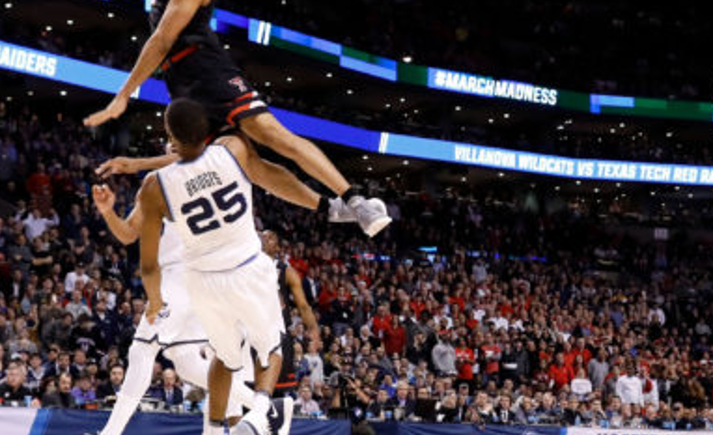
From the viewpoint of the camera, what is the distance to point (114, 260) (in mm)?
21488

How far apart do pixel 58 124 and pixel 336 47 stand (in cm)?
781

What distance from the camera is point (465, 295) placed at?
2676 centimetres

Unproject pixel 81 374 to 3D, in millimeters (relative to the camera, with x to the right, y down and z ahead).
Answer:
(-3009, 1726, 15900)

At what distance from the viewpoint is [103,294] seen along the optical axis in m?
18.7

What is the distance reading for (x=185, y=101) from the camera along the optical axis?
6.35m

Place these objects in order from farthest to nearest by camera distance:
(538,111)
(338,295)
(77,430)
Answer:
(538,111) > (338,295) > (77,430)

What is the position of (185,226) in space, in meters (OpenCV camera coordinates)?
(-0.75, 0.04, 6.31)

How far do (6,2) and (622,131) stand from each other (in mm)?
19055

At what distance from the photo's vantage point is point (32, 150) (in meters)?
26.1

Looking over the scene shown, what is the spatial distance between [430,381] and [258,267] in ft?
45.3

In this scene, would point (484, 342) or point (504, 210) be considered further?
point (504, 210)

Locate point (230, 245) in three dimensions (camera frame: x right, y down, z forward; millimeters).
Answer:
(-559, 124, 6353)

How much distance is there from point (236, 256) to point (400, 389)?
13205 millimetres

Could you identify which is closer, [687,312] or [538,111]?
[687,312]

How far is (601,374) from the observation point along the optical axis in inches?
923

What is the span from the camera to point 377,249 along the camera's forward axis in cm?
2946

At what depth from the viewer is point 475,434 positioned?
1780 centimetres

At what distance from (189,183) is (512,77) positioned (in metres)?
32.0

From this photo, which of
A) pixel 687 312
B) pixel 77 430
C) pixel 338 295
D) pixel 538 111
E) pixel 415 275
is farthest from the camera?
pixel 538 111

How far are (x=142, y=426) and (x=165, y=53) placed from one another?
324 inches

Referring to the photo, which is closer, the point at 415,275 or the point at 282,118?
the point at 415,275

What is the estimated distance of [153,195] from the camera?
21.0 feet
